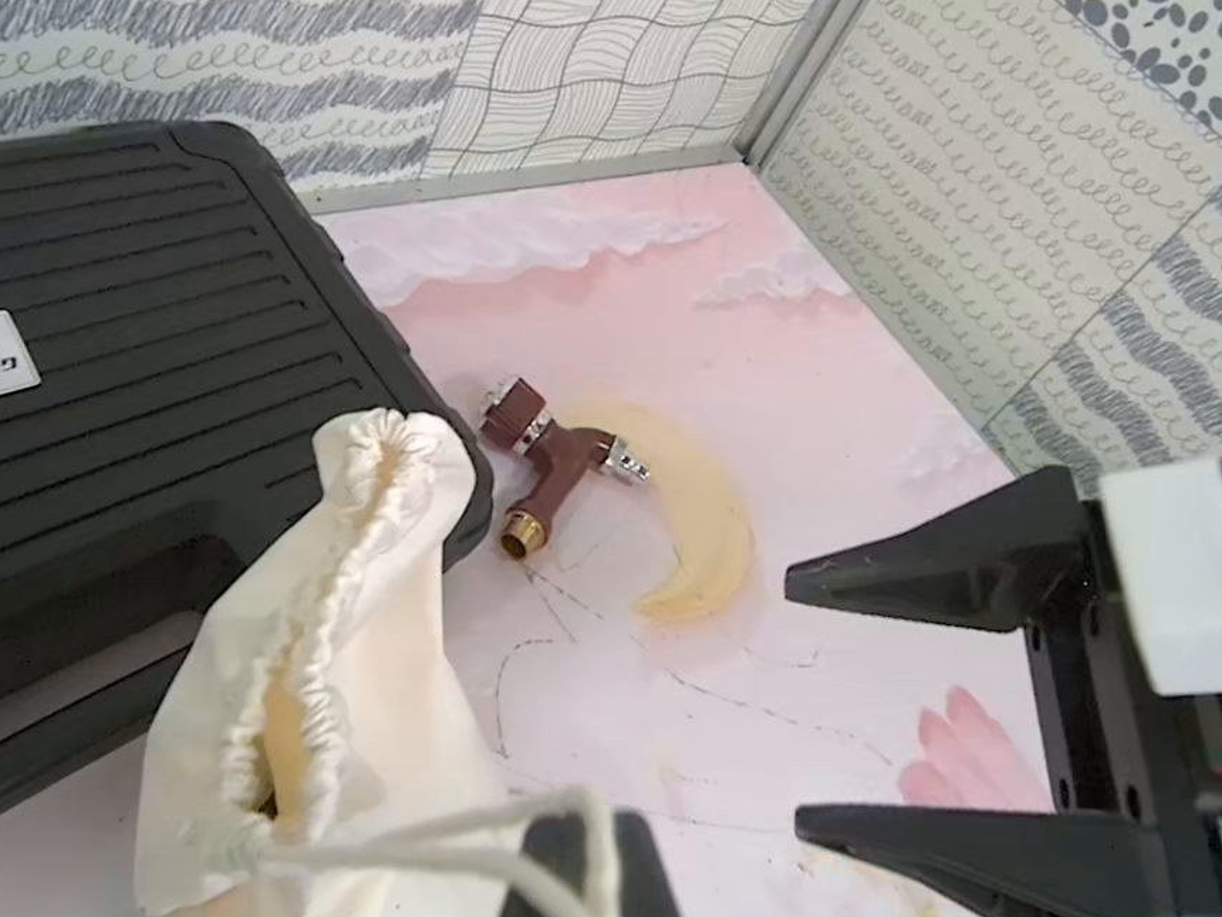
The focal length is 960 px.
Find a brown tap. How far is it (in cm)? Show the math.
Pixel: (525, 430)
Edges: (498, 390), (566, 495)
Size in the image = sqrt((566 - 498)^2 + (495 - 390)^2) = 125 px
Real size: about 6.9 cm
Distance from the camera = focal length * real size / size in the image = 960 * 6.9 / 125 = 53.0 cm
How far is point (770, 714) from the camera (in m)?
0.534
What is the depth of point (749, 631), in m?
0.566
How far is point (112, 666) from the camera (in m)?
0.399
